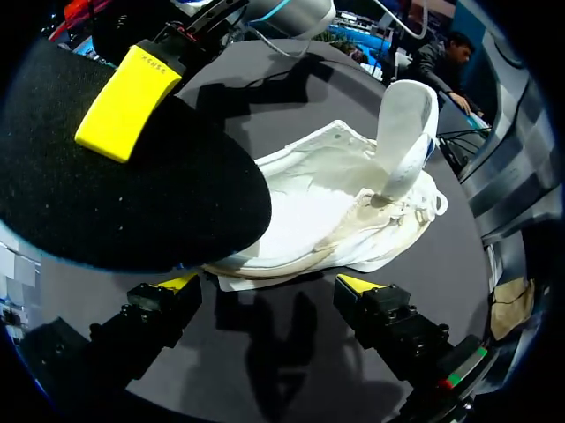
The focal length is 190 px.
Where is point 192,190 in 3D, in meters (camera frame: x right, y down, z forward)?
(-0.030, -0.007, 0.062)

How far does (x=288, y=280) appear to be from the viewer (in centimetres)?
18.0

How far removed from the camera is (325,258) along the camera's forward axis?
110mm

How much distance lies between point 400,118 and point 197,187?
4.63 inches

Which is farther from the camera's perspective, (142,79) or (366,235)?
(366,235)

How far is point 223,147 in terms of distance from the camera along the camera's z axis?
82 mm

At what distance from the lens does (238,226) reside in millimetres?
76

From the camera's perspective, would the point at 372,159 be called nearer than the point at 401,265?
Yes

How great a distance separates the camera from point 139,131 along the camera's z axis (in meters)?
0.04

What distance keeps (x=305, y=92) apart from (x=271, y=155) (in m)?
0.28

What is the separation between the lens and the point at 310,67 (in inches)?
15.40

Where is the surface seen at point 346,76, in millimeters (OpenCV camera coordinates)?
(188, -365, 382)

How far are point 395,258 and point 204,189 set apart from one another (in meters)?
0.22

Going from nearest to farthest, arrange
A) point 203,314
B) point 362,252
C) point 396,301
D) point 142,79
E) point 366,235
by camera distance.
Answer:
point 142,79 < point 396,301 < point 366,235 < point 362,252 < point 203,314

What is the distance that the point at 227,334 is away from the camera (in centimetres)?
15.4

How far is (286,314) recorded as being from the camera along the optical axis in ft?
0.54

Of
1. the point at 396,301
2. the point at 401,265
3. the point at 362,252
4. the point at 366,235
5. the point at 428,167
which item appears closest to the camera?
the point at 396,301

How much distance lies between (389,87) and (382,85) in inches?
19.34

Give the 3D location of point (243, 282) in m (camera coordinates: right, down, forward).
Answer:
(-0.032, 0.069, 0.169)

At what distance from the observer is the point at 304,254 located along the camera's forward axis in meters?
0.11

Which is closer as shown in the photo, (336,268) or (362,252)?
(362,252)

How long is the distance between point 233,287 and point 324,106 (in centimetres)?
33.1

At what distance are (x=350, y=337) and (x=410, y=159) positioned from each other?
0.18 m
